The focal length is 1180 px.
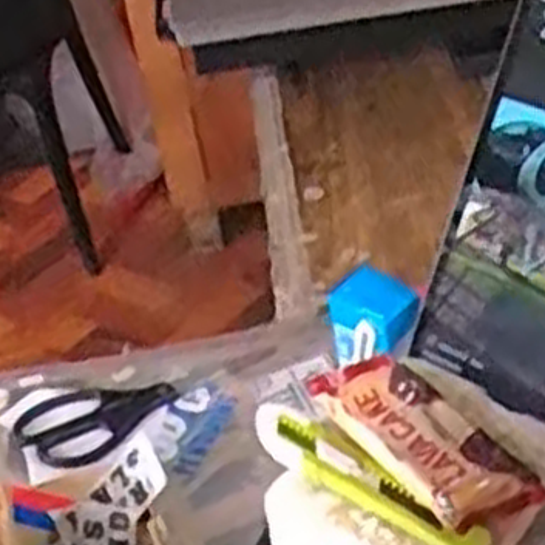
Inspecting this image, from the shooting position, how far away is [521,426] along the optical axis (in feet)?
2.213

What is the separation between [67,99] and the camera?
2.378m

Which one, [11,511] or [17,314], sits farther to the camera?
[17,314]

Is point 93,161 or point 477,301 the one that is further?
point 93,161

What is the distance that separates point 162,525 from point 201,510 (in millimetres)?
52

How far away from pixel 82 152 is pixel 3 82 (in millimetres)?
215

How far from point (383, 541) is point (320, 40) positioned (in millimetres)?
787

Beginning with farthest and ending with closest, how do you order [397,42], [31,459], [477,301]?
1. [397,42]
2. [31,459]
3. [477,301]

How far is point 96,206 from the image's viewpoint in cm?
255.5

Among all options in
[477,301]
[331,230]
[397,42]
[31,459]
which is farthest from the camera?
[397,42]

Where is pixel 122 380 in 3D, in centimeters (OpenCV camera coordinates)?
(-11.2, 8.1, 89.8)

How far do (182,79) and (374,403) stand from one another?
5.216ft

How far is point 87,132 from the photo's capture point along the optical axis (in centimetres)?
252.9

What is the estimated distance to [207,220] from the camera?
2.327 m

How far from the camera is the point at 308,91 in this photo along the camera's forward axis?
4.273 feet

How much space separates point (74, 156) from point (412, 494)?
2034 millimetres

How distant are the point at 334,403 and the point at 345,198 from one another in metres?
0.477

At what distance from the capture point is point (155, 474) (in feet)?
2.571

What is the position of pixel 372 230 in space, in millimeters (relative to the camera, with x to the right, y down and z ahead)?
(93, -39, 1098)

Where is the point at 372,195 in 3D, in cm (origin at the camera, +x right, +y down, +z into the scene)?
(9.5, -7.3, 112.0)

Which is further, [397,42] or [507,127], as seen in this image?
[397,42]

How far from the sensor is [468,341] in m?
0.728

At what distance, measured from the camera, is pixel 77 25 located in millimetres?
2281
